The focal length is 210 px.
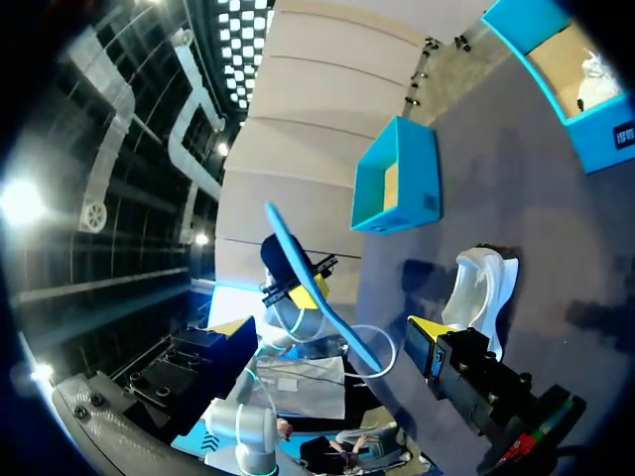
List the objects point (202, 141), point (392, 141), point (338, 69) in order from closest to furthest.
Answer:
point (392, 141)
point (338, 69)
point (202, 141)

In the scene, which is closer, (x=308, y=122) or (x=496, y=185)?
(x=496, y=185)

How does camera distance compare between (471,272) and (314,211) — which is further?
(314,211)

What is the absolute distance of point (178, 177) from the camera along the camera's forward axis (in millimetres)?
4376

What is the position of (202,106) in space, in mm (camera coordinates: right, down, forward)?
(-3498, -3726, 3951)

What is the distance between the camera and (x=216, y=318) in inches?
65.16

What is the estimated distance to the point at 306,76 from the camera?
1756 millimetres

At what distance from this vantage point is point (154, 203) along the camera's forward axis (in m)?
3.597

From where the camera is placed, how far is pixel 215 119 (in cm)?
479.5

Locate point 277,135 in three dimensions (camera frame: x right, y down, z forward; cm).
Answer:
(-57.4, -114.4, 194.3)

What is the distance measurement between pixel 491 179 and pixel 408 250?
36.6 cm

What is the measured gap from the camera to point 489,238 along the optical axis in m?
0.335

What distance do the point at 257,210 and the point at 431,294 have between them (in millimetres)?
1740

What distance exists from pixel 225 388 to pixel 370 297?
33.75 inches

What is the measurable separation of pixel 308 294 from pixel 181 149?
584.8 cm

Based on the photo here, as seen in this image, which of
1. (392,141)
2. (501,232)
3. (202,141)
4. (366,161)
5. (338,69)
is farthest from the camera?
(202,141)

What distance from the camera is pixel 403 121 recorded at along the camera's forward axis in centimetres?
50.9

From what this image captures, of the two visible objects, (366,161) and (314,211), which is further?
(314,211)

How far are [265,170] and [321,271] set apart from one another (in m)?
1.743

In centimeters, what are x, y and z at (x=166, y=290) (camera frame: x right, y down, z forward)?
(-471.7, 132.0, 447.4)

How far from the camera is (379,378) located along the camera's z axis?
2.143ft

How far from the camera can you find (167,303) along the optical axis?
14.705 feet

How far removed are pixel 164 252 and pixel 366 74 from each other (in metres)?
5.930
